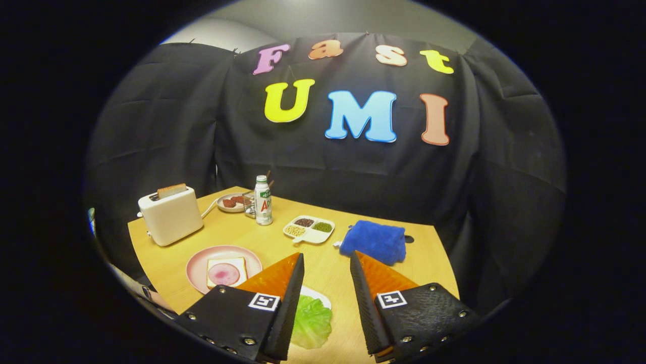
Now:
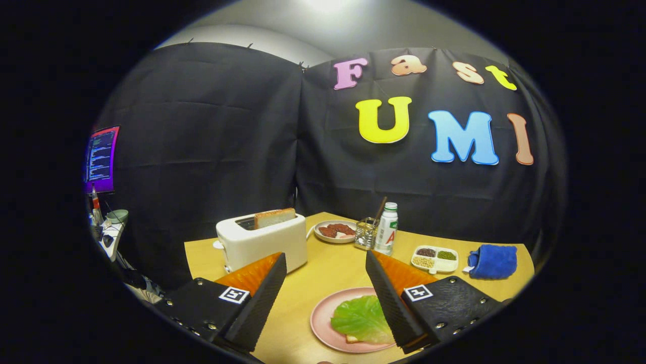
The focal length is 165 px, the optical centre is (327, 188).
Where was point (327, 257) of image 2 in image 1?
[218, 223]
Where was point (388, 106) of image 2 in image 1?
[293, 88]
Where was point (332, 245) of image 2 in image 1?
[227, 214]
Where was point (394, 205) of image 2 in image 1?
[264, 177]
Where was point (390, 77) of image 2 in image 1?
[305, 61]
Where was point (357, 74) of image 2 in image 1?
[276, 59]
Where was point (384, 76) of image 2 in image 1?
[300, 60]
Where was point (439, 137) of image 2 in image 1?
[334, 115]
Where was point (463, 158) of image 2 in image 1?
[356, 135]
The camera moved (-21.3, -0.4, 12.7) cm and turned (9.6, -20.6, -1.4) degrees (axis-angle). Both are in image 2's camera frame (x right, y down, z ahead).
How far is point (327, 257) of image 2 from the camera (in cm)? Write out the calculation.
Same point in image 1: (218, 223)
Lens distortion: too large to triangulate
Estimated depth ≈ 48.3 cm
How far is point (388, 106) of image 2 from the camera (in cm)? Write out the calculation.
Same point in image 1: (293, 88)
Lens distortion: too large to triangulate
Estimated depth ≈ 75.4 cm
